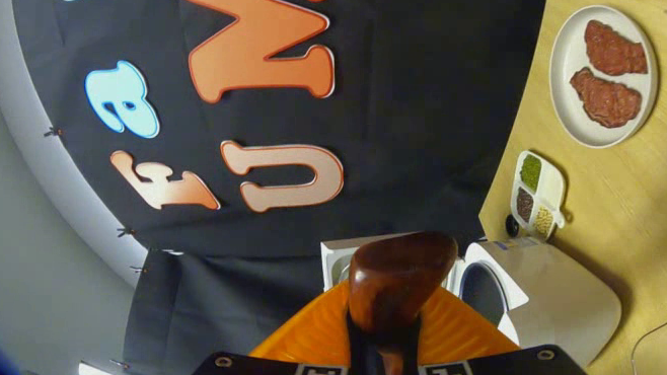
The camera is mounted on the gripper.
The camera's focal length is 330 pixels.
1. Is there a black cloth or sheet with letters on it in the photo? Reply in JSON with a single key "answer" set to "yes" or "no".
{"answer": "yes"}
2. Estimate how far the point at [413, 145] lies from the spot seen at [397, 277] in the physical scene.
72.0 centimetres
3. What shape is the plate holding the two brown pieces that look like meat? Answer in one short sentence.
It is a rounded oval.
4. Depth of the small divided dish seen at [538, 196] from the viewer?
51.9 centimetres
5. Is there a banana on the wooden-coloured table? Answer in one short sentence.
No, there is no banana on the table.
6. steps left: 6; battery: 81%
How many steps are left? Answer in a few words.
6 steps
